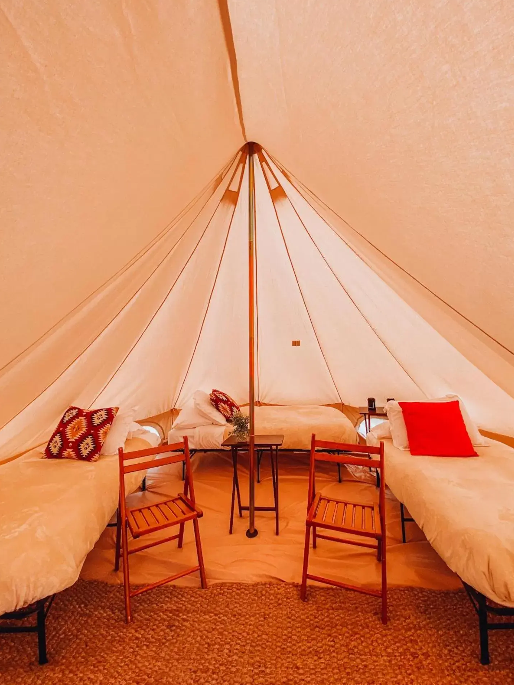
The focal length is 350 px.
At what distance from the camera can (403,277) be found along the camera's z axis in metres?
2.27

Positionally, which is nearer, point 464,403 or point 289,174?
point 289,174

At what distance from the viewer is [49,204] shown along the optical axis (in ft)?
4.71

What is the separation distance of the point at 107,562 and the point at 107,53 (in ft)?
8.85

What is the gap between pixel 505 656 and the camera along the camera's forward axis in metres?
1.57

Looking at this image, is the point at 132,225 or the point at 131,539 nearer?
the point at 132,225

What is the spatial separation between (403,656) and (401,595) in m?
0.41

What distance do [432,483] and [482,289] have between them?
1239mm

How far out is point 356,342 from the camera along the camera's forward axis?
3828 millimetres

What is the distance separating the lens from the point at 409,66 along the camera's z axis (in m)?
1.12

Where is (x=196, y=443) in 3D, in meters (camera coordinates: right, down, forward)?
(-0.62, 1.03, 3.63)

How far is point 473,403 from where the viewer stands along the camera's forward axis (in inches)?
128

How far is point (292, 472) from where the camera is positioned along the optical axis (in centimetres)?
367

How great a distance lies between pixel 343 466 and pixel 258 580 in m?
1.91

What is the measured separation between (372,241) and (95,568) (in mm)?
2716

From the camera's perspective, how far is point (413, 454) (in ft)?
8.90

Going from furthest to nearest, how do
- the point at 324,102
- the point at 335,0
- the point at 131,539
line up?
the point at 131,539, the point at 324,102, the point at 335,0

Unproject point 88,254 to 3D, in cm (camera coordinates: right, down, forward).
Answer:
(-87, -46, 183)

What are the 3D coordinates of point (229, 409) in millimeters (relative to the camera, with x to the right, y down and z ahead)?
(-300, 732, 3855)

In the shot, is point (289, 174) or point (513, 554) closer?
point (513, 554)

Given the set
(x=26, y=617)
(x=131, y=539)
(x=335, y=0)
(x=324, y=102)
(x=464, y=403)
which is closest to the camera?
(x=335, y=0)

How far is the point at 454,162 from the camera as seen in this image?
1.26m

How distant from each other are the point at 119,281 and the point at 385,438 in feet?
8.26
